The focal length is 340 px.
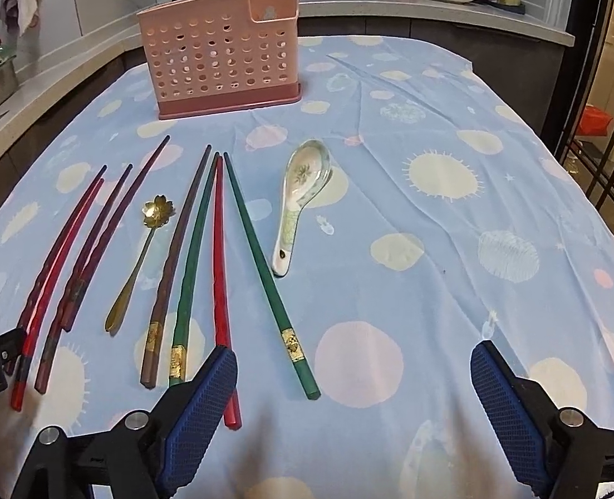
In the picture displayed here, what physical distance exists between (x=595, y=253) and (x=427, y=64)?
419mm

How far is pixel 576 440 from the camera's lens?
51 millimetres

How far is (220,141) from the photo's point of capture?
33.5 centimetres

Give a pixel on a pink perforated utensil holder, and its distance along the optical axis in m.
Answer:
(223, 57), 0.341 m

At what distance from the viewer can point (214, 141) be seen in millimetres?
336

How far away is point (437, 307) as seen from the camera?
187 mm

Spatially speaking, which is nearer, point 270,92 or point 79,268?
point 79,268

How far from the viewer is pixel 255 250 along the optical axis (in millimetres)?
228

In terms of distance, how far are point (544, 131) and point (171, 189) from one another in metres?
1.191

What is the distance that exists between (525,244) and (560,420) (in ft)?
0.619

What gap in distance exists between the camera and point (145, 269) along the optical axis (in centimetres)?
22.7

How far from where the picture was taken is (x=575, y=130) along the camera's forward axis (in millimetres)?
814

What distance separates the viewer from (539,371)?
150mm

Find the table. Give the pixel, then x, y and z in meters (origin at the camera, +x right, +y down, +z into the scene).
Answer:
[437, 274], at (0.080, 0.016, 0.202)

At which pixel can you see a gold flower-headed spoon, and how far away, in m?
[136,263], 0.231 m

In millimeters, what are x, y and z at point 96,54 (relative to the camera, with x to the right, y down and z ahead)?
(-559, -491, 655)

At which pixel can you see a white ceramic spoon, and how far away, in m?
(298,202), 0.259 m

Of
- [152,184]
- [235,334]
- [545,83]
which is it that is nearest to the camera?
[235,334]

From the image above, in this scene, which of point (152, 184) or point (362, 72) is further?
point (362, 72)

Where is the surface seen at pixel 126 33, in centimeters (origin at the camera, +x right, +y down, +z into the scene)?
(-60.3, -67.6, 82.9)

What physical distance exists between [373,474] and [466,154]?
28.1cm
